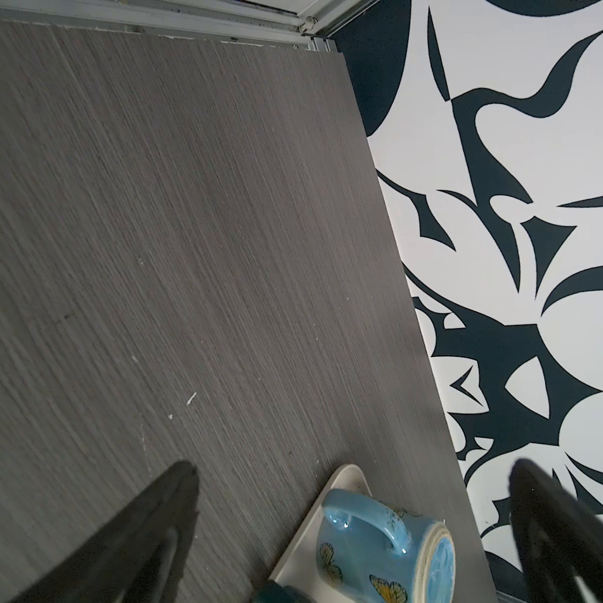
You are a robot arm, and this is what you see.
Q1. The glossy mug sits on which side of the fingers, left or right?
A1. Right.

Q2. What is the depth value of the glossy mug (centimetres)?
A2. Approximately 30.5 centimeters.

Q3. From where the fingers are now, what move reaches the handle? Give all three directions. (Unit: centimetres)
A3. 0.2 centimeters to the left, 22.0 centimeters down and 13.3 centimeters forward from the fingertips.

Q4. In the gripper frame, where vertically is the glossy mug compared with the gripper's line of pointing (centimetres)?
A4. Looks like 24.7 centimeters down.

